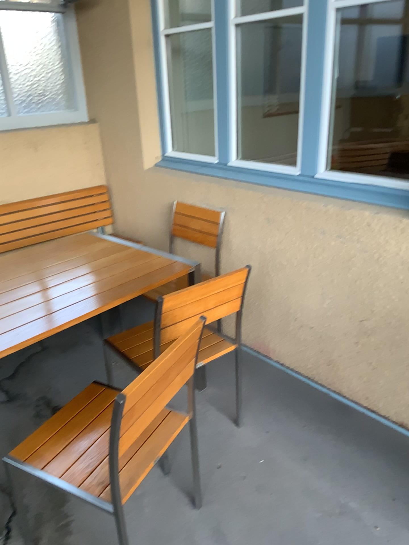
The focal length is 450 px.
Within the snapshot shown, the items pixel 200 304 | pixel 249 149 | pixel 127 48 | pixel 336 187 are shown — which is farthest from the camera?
pixel 249 149

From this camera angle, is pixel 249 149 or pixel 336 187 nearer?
pixel 336 187

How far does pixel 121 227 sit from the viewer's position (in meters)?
3.56

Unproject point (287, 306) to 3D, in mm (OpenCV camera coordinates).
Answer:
(457, 218, 2455)

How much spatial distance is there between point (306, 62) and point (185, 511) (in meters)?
2.03

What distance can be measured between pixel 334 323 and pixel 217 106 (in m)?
1.44

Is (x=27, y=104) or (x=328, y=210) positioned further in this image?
(x=27, y=104)

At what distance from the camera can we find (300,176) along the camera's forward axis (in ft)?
7.66

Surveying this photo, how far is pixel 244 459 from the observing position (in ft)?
6.51

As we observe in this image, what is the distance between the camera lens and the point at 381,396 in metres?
2.15

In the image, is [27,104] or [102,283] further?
[27,104]

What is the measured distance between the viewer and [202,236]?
107 inches

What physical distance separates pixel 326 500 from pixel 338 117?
407 centimetres

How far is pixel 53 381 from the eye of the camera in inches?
101

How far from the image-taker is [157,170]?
3021mm

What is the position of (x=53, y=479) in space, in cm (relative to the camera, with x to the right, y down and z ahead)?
(-45, 63, 134)

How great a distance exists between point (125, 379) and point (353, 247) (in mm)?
1248

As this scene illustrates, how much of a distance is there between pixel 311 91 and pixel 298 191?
1.56 feet

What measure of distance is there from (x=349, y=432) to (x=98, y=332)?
5.33ft

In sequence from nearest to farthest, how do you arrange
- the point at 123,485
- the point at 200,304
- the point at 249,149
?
the point at 123,485 → the point at 200,304 → the point at 249,149

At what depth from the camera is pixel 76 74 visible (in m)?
3.32

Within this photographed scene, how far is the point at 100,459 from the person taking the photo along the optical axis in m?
1.42

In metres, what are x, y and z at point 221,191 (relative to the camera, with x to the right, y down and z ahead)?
(0.10, -0.43, 2.62)
